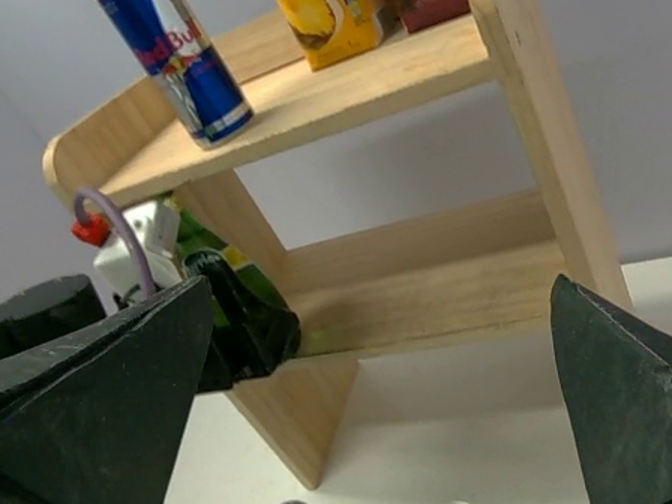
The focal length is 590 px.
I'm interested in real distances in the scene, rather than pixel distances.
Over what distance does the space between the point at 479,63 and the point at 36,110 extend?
84.2 centimetres

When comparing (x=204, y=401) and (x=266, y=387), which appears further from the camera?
(x=204, y=401)

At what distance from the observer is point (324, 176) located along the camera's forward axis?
836 millimetres

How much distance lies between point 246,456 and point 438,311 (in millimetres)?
435

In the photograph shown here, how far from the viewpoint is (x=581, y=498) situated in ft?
1.78

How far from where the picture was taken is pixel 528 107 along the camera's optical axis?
0.35 metres

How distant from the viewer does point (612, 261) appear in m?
0.51

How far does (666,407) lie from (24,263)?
97.4 cm

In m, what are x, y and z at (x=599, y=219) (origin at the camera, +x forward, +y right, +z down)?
(0.498, 0.232, -0.028)

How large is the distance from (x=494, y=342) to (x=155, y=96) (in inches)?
19.65

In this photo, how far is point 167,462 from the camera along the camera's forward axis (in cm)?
13.0

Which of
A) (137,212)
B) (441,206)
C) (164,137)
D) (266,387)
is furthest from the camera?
(441,206)

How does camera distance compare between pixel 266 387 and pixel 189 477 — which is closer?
pixel 266 387

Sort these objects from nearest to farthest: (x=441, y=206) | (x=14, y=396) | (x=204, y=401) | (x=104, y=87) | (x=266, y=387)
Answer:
(x=14, y=396)
(x=266, y=387)
(x=441, y=206)
(x=104, y=87)
(x=204, y=401)

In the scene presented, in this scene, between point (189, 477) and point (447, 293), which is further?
point (189, 477)

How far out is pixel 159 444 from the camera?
125 millimetres

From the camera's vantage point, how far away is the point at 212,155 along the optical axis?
45.0 centimetres

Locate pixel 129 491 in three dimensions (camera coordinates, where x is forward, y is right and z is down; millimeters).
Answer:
(113, -37, 43)

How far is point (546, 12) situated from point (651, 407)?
60.5 centimetres

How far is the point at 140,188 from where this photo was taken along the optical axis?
1.607ft

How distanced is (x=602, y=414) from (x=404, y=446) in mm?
627

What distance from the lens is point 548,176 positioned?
1.235 ft

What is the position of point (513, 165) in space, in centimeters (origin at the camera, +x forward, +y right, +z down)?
(72.3, 22.5, -10.9)
